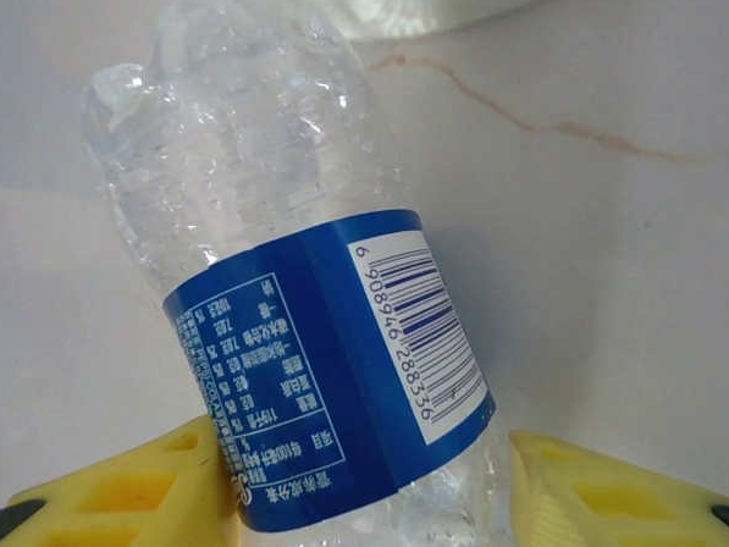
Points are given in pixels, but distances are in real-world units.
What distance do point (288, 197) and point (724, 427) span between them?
94 millimetres

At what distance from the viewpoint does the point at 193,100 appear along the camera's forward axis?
3.17 inches

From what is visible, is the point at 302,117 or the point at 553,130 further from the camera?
the point at 553,130

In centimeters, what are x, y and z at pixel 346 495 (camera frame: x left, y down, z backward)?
(0.3, 3.1, -6.6)

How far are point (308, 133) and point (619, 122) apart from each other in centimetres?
6.6

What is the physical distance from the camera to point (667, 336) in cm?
9.6

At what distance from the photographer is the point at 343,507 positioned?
6.6cm

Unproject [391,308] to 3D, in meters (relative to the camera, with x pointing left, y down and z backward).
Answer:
(-0.004, 0.005, -0.072)

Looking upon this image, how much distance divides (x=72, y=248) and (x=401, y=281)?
0.157 meters

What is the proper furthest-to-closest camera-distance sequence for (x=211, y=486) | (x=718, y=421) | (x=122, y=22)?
(x=122, y=22) → (x=718, y=421) → (x=211, y=486)

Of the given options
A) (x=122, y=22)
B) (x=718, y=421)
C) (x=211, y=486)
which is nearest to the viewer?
(x=211, y=486)

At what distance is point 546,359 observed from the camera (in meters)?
0.106

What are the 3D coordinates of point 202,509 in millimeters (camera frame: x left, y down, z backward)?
(22, 32, -65)

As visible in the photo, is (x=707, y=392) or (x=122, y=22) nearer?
(x=707, y=392)

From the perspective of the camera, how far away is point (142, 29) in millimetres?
161

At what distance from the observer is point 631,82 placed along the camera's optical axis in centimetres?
9.8

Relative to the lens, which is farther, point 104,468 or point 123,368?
point 123,368

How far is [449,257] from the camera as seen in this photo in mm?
116

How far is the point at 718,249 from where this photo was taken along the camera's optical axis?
0.301 ft

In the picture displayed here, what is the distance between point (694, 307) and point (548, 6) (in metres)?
0.071

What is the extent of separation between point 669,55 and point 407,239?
69 millimetres

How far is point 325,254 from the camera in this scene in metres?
0.070
